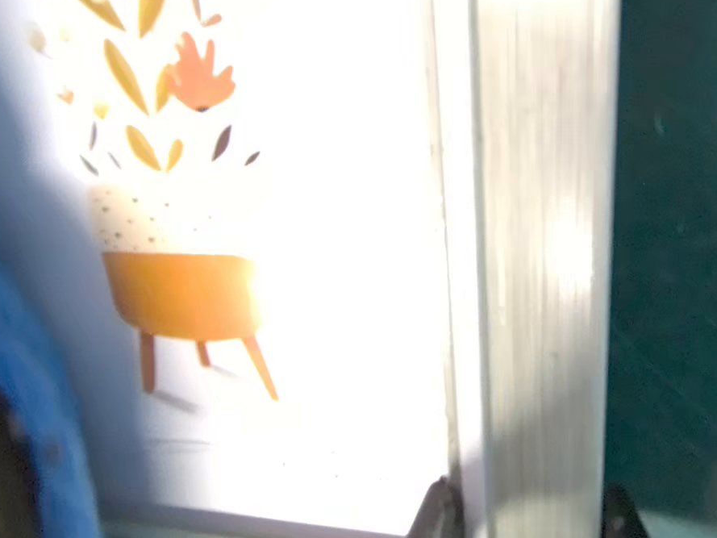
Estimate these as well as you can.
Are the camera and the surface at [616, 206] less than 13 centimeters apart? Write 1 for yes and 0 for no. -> 1
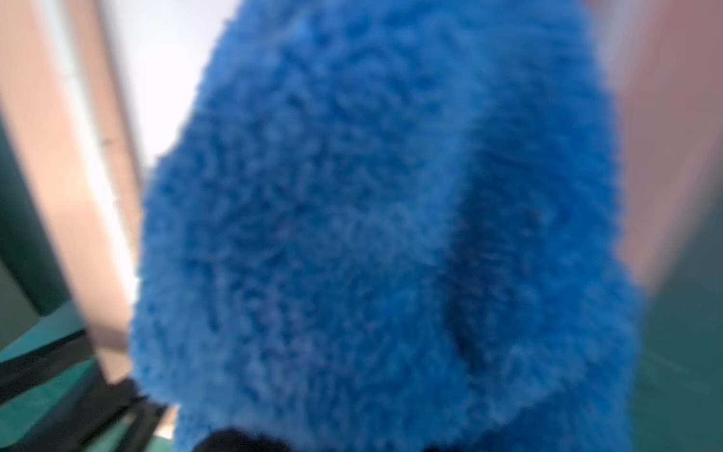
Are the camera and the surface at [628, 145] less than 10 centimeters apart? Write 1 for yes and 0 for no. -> 1
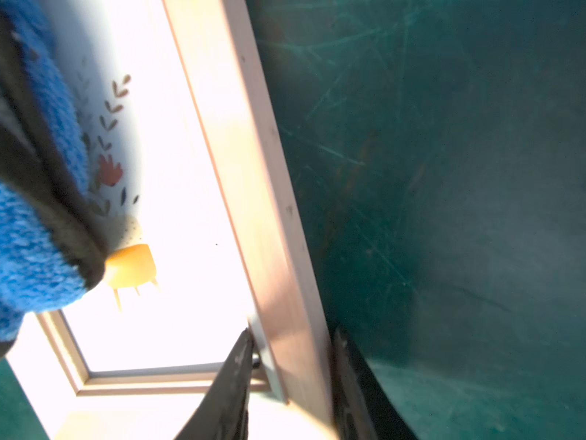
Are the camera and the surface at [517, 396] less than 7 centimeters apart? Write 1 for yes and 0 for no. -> 0
